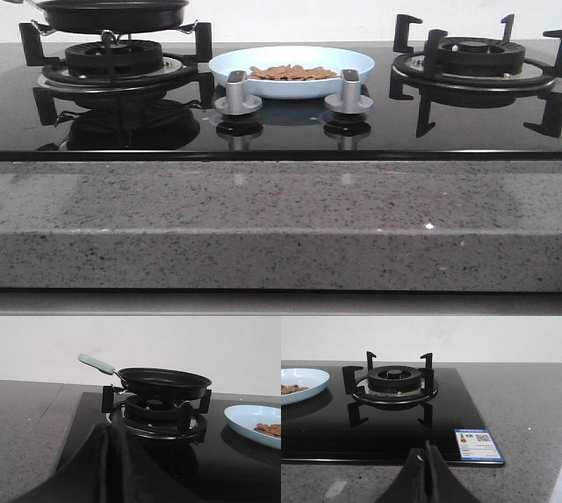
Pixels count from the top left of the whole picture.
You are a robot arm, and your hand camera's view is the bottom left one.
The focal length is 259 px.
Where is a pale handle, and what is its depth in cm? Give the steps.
Pixel: (96, 363)
Endpoints: (78, 356), (114, 372)
Apparent span = √((114 - 78)² + (372 - 356)²) = 39 px
Real span ≈ 6.6 cm
Depth = focal length · real span / apparent span = 259 · 6.6 / 39 = 43.8 cm
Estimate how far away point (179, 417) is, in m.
0.43
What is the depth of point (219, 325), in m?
0.72
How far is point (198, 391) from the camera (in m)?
0.41
